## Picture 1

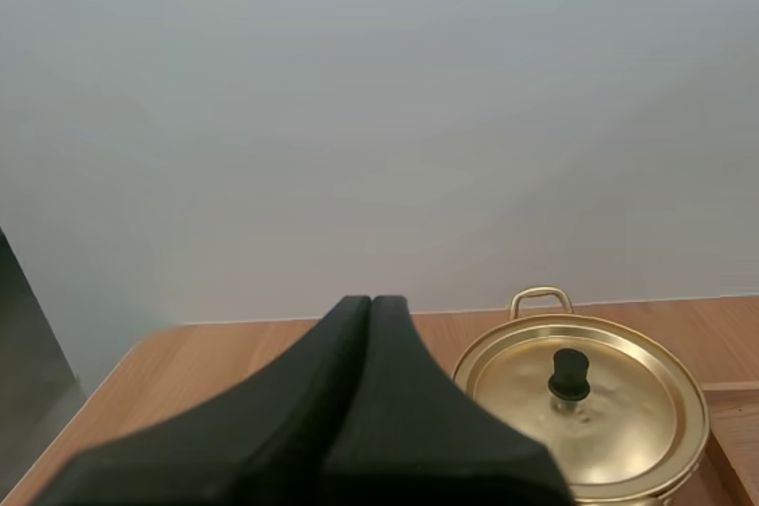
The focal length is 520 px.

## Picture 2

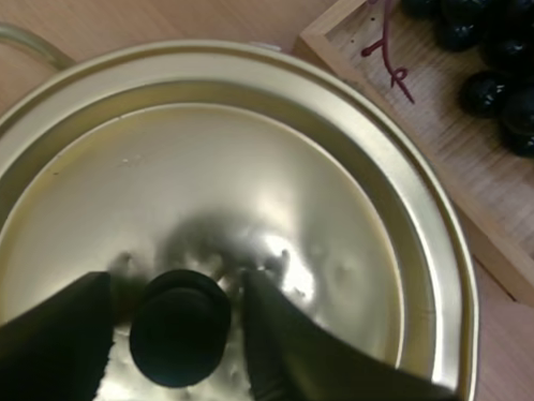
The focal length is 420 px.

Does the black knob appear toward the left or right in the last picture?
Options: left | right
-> left
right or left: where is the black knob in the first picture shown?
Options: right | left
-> right
